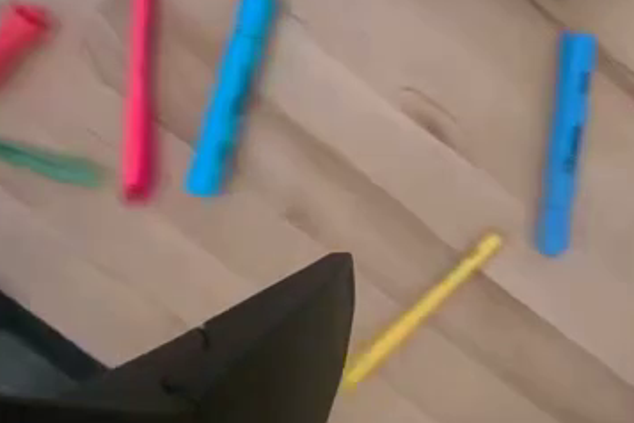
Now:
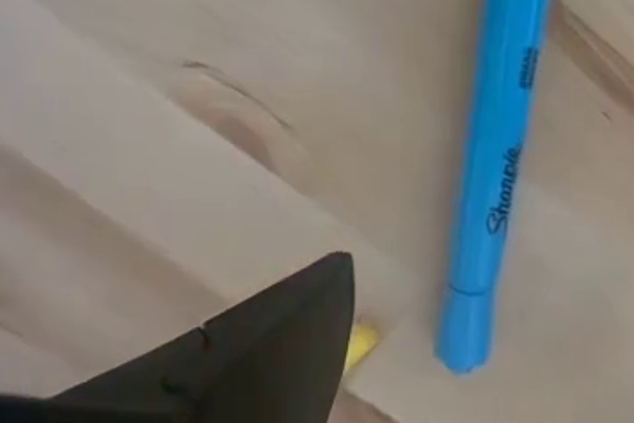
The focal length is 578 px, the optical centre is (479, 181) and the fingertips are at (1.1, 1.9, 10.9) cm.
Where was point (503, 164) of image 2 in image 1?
[571, 134]
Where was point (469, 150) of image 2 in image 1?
[552, 128]
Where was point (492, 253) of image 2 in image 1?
[567, 184]
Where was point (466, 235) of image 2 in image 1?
[552, 175]
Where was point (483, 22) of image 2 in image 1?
[559, 60]
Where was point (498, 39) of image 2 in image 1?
[567, 69]
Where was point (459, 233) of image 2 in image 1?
[548, 175]
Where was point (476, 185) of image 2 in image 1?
[557, 147]
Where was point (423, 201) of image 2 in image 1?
[528, 160]
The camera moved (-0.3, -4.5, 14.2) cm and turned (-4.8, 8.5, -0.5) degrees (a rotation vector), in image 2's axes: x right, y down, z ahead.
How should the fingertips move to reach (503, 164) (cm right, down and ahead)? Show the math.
Match in image 1: (571, 134)
Lens distortion: small
Without the rotation = (571, 134) rotated by (4.8, -8.5, 0.5) degrees = (486, 86)
Shift in y = 86 - 164 = -78 px
Pixels from centre = 86 - 181 = -95 px
Depth = (focal length · move down - pixels from centre · move ahead) / shift = (578 · (-4.5) - (-95) · 14.2) / (-78) = (-2601 - (-1349)) / (-78) = -1252 / (-78) = 16.1 cm
Right of the camera = (x - centre x) · depth / focal length = (503 - 479) · 16.1 / 578 = 0.7 cm
Down from the camera = (y - centre y) · depth / focal length = (164 - 181) · 16.1 / 578 = -0.5 cm
Offset = (right, down, depth) - fingertips = (0.7, -0.5, 16.1) - (1.1, 1.9, 10.9) = (-0.4, -2.4, 5.2) cm
Between the fingers? no
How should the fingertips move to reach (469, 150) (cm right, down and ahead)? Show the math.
Match in image 1: (552, 128)
Lens distortion: small
Without the rotation = (552, 128) rotated by (4.8, -8.5, 0.5) degrees = (467, 79)
Shift in y = 79 - 150 = -71 px
Pixels from centre = 79 - 181 = -102 px
Depth = (focal length · move down - pixels from centre · move ahead) / shift = (578 · (-4.5) - (-102) · 14.2) / (-71) = (-2601 - (-1448.4)) / (-71) = -1152.6 / (-71) = 16.2 cm
Right of the camera = (x - centre x) · depth / focal length = (469 - 479) · 16.2 / 578 = -0.3 cm
Down from the camera = (y - centre y) · depth / focal length = (150 - 181) · 16.2 / 578 = -0.9 cm
Offset = (right, down, depth) - fingertips = (-0.3, -0.9, 16.2) - (1.1, 1.9, 10.9) = (-1.4, -2.8, 5.3) cm
Between the fingers? no
